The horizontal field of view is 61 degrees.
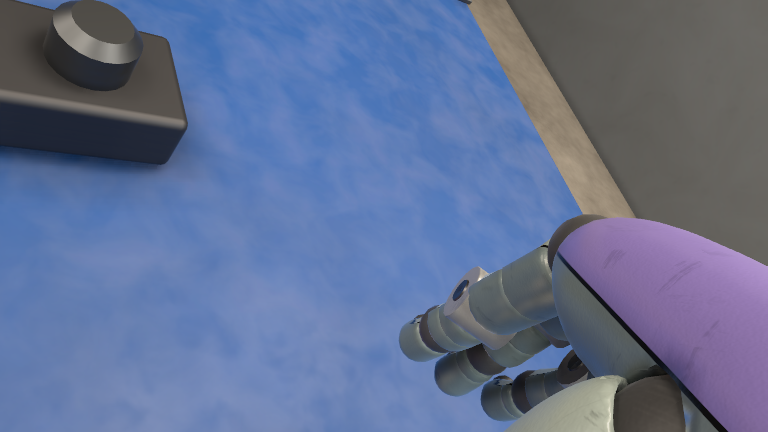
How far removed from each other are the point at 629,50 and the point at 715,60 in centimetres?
40.1

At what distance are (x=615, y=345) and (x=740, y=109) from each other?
288.6 centimetres

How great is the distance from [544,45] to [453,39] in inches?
104.90

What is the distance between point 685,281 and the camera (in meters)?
0.088

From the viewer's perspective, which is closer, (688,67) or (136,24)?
(136,24)

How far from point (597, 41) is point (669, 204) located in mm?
871

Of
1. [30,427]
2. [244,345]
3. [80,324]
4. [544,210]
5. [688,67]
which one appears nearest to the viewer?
[30,427]

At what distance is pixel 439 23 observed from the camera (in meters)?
0.862

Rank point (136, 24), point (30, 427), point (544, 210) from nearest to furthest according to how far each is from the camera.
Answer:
point (30, 427), point (136, 24), point (544, 210)

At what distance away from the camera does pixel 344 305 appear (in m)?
0.476

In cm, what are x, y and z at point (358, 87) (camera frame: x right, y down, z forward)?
(-2.6, -13.0, 65.6)

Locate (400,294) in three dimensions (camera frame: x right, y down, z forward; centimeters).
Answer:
(1.3, 6.2, 51.7)

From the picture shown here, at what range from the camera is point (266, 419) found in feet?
1.271

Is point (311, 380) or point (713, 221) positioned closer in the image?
point (311, 380)

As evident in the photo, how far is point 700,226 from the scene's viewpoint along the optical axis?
8.774ft

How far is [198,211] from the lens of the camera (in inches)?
17.62

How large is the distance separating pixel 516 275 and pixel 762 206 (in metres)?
2.755

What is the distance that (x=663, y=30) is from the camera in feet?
9.360

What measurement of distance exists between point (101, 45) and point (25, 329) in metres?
0.164

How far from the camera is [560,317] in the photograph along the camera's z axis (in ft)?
0.369

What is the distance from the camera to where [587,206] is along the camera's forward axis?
2.674 metres

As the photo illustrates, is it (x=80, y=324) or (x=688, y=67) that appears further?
(x=688, y=67)

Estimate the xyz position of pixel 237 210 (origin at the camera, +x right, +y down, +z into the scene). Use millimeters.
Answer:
(-106, -4, 469)
